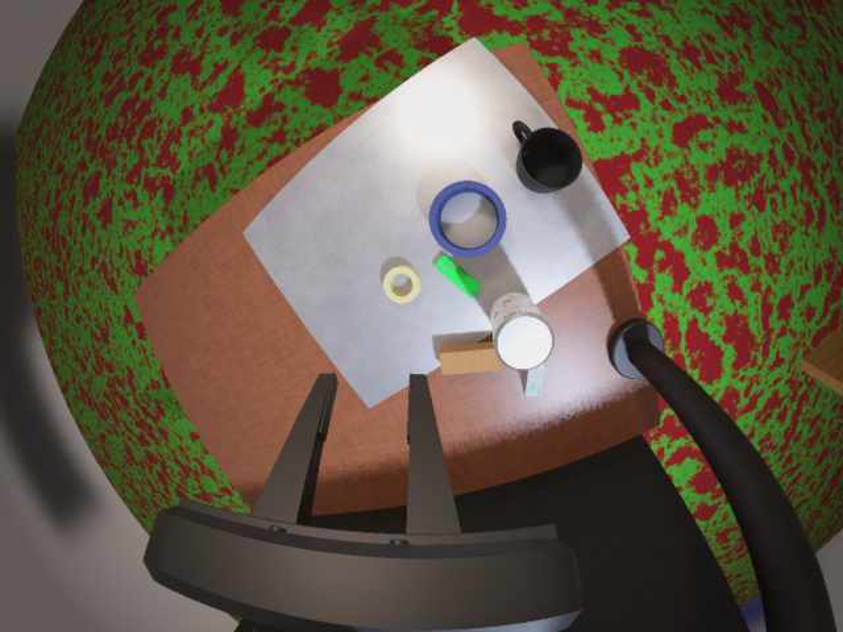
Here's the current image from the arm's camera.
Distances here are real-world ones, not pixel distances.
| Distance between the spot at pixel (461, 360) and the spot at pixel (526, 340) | 13 cm |
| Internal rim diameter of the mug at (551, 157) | 7 cm |
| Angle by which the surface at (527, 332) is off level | 0° |
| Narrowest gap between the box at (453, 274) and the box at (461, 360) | 7 cm |
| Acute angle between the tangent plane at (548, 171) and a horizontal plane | 0° |
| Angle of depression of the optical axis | 73° |
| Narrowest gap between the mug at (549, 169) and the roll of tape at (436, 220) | 4 cm |
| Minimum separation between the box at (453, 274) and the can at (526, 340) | 3 cm |
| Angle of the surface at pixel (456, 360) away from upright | 90° |
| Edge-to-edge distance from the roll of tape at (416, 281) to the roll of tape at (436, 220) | 5 cm |
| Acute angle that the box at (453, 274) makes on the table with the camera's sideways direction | 39° |
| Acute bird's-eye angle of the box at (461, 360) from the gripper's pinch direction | 7° |
